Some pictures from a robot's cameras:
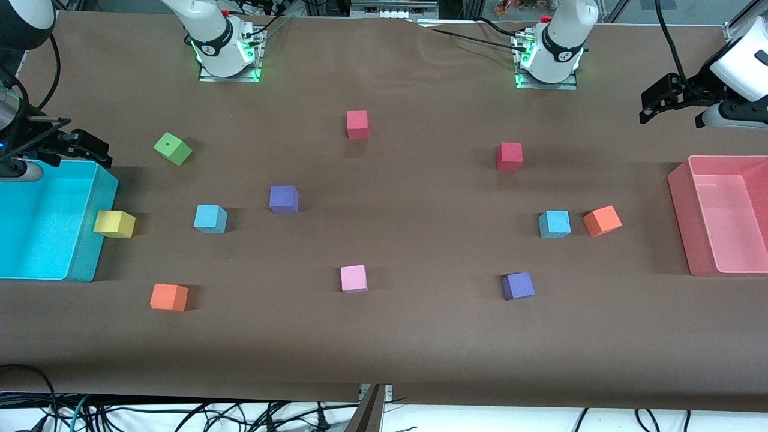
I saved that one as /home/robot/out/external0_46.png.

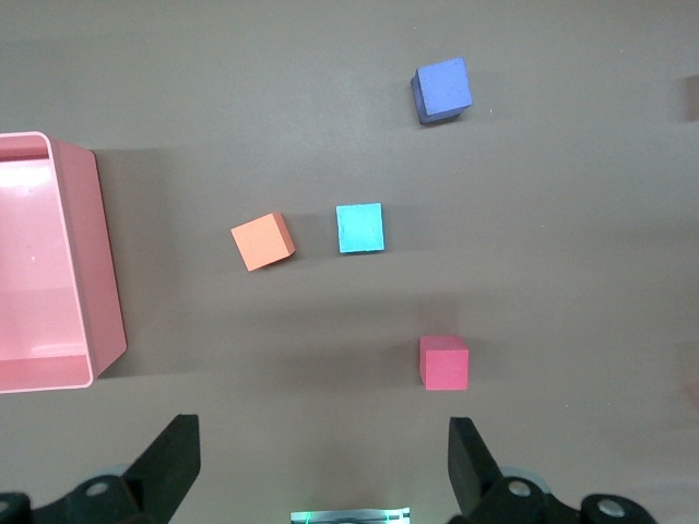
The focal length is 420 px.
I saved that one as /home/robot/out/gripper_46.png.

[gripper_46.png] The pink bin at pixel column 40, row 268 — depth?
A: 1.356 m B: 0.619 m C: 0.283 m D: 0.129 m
B
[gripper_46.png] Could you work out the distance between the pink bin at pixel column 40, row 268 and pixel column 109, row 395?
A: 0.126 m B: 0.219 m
B
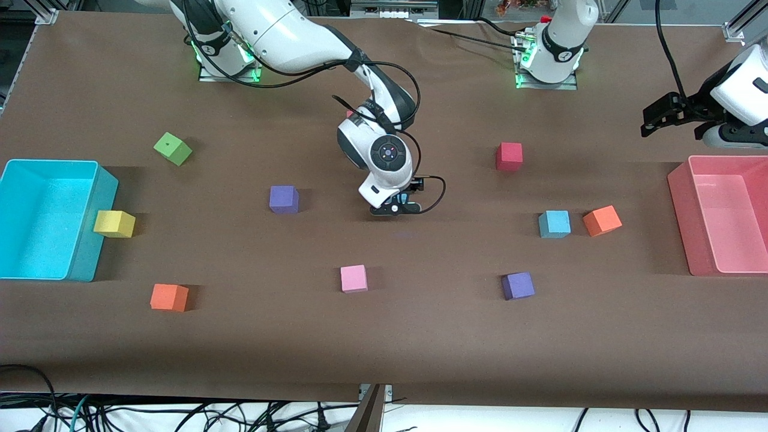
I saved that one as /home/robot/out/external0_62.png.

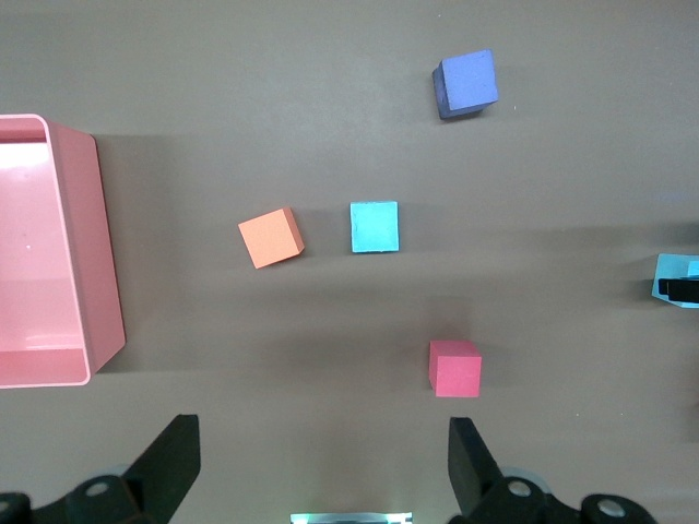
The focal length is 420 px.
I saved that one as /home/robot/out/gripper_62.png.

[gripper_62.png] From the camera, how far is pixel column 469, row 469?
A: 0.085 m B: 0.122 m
B
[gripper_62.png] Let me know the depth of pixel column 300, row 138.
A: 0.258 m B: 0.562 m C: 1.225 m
B
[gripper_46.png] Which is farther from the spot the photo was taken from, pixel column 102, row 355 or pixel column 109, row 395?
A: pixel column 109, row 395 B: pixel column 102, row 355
A
